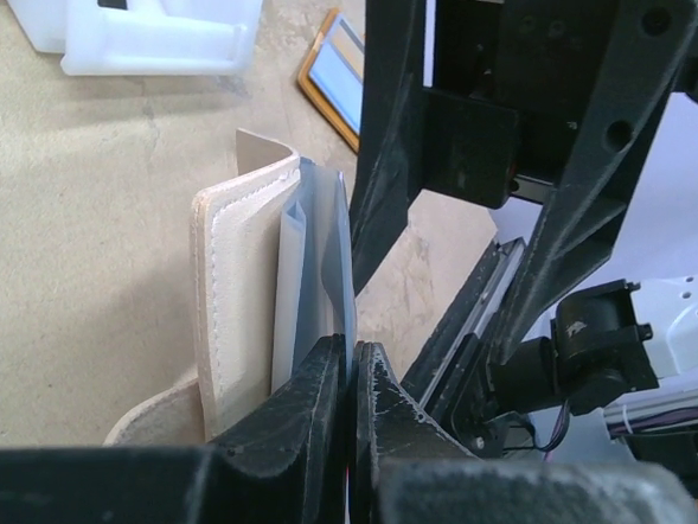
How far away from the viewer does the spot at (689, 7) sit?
around 0.132 meters
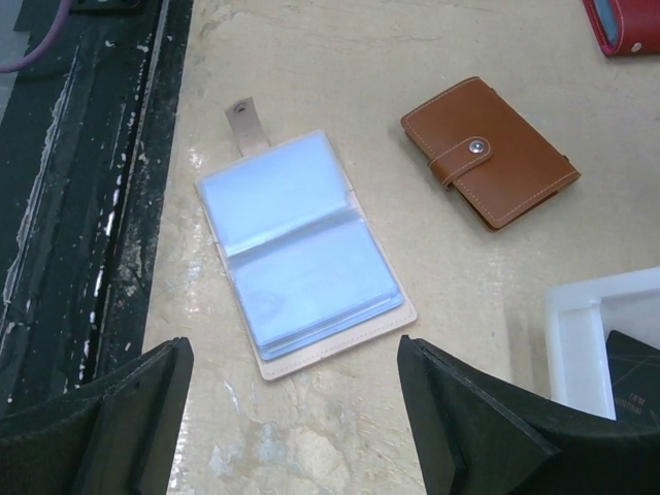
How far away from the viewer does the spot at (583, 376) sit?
around 0.237 meters
